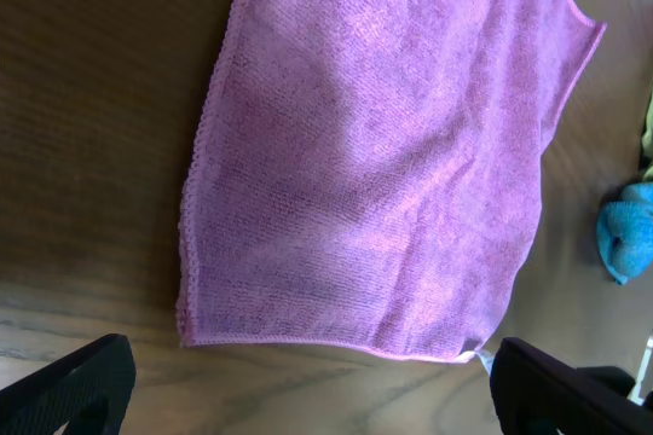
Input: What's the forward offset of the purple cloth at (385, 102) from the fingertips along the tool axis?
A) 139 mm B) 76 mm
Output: A
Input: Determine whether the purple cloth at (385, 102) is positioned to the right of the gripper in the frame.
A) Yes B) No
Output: A
